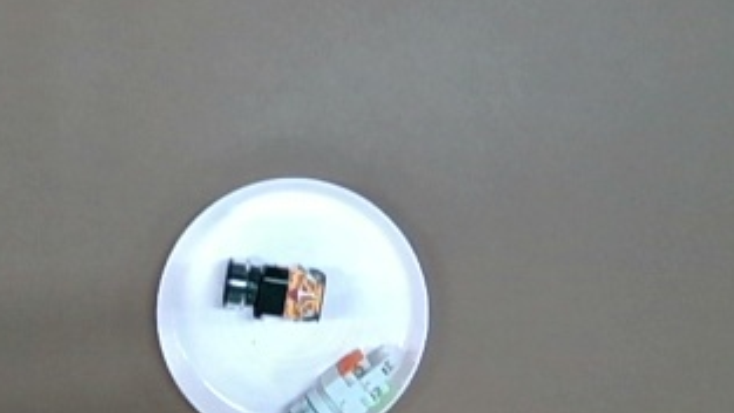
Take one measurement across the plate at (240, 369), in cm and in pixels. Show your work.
Actual size ≈ 18.5 cm
Edges: (158, 314), (427, 314)
Apparent size = 427 - 158 = 269 px
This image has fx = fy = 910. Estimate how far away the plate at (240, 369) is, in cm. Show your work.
Distance = focal length · actual size / apparent size = 910 · 18.5 / 269 = 62.6 cm
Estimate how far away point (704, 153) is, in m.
0.62
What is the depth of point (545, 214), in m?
0.63
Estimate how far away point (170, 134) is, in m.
0.63
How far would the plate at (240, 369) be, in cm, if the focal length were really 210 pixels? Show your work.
Distance = focal length · actual size / apparent size = 210 · 18.5 / 269 = 14.4 cm
